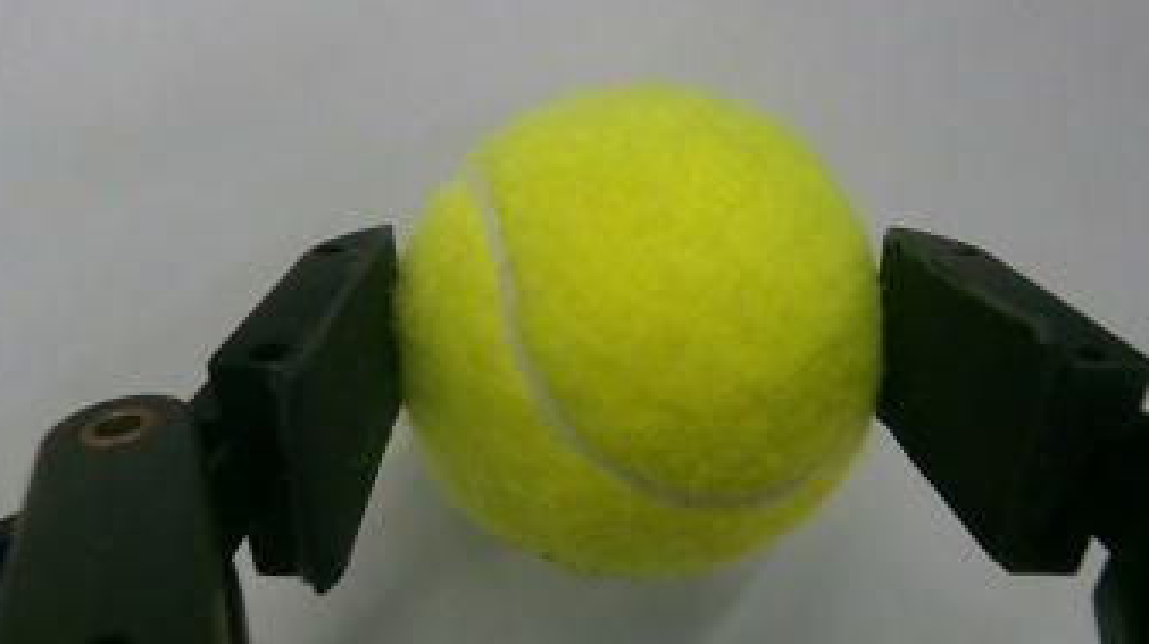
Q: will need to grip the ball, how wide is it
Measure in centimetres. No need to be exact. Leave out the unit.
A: 7
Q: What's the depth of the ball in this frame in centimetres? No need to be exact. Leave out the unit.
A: 9
